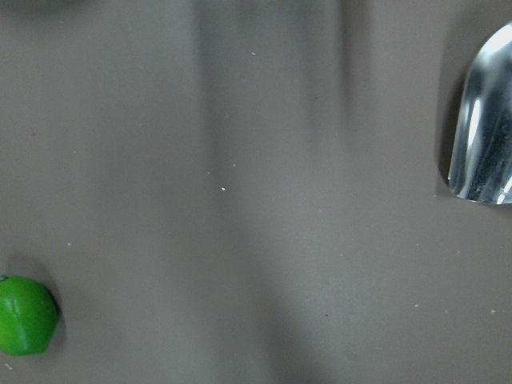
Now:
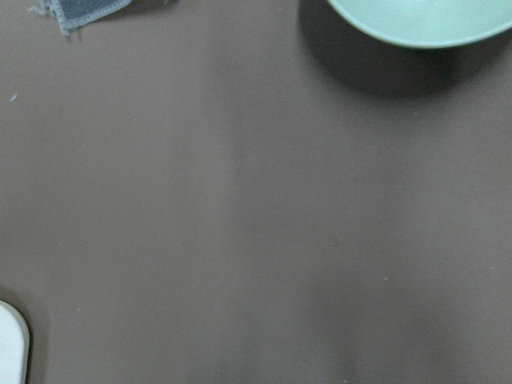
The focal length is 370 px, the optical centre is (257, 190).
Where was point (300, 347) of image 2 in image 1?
[25, 226]
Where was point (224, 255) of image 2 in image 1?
out of view
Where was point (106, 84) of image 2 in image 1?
out of view
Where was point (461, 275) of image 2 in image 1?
[117, 134]
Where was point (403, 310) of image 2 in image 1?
[88, 172]
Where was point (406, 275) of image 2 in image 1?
[83, 145]
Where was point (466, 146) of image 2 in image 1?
[96, 40]
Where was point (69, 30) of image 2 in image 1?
out of view
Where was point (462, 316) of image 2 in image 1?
[126, 165]
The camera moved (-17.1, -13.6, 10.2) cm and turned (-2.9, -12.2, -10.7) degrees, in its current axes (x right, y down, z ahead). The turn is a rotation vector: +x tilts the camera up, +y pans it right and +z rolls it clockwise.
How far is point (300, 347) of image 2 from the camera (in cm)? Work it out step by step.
Match in image 1: (25, 226)
Lens distortion: small
With the camera's turn undone = (25, 226) rotated by (2.9, 12.2, 10.7) degrees = (122, 172)
Parallax in x = 122 - 300 = -178 px
Pixels from centre = 122 - 257 = -135 px
Depth = (focal length · move right - pixels from centre · move ahead) / parallax = (370 · (-17.1) - (-135) · 10.2) / (-178) = (-6327 - (-1377)) / (-178) = -4950 / (-178) = 27.8 cm
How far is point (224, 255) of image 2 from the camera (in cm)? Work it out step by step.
Match in image 1: out of view, so can't triangulate
Estimated depth ≈ 28.6 cm
